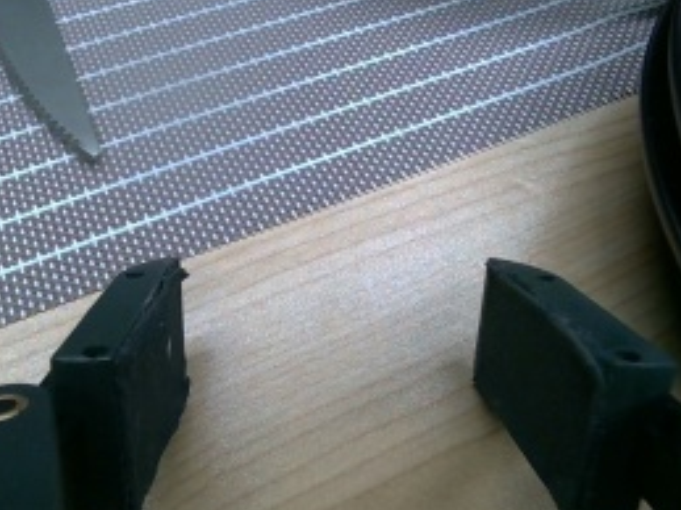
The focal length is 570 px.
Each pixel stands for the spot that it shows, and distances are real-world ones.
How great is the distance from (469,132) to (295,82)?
0.147ft

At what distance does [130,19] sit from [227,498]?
130 mm

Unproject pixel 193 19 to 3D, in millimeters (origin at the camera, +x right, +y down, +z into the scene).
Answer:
(-41, -66, 157)

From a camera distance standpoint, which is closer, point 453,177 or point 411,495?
point 411,495

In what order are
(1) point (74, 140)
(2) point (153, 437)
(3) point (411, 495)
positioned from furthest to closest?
(1) point (74, 140) → (3) point (411, 495) → (2) point (153, 437)

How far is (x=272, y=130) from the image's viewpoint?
0.137 metres

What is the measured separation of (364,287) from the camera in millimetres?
117

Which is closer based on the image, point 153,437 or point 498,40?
point 153,437

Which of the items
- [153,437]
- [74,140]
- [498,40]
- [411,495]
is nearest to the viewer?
[153,437]

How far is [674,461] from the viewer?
0.210ft

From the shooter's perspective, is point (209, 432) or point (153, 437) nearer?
point (153, 437)

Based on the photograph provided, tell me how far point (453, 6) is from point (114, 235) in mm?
116

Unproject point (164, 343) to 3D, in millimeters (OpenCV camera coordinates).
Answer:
(-25, 13, 80)

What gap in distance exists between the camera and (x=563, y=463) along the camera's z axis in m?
0.073

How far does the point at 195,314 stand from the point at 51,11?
0.104 metres

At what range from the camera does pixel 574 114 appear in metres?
0.149

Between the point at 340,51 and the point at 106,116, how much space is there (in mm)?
64

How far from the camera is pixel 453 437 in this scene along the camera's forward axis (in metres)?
0.102

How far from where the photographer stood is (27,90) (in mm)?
136

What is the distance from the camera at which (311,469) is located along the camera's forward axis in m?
0.097

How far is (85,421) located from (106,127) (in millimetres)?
90

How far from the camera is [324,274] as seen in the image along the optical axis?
117 mm

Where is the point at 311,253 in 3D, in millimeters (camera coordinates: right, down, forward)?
(-6, 0, 120)
